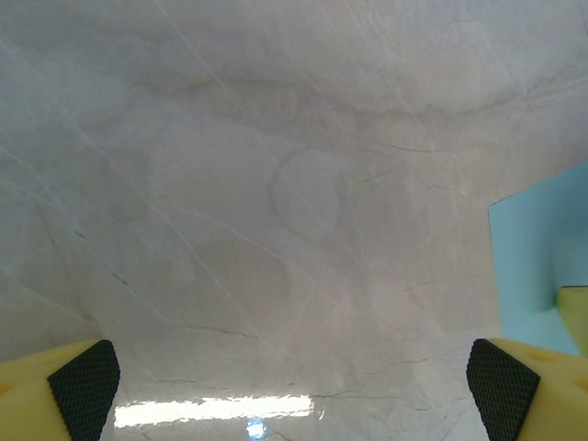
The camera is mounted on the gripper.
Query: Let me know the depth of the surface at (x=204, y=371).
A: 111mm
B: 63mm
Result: A
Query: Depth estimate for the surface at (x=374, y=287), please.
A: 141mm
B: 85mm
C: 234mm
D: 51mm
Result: A
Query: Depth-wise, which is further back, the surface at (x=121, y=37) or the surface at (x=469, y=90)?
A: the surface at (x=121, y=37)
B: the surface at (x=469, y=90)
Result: B
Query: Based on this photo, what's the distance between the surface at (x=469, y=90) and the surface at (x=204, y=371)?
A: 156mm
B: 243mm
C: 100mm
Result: A
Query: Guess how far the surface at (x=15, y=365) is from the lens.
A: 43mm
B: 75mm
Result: B
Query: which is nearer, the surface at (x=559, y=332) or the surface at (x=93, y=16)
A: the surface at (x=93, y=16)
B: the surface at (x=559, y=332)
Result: A
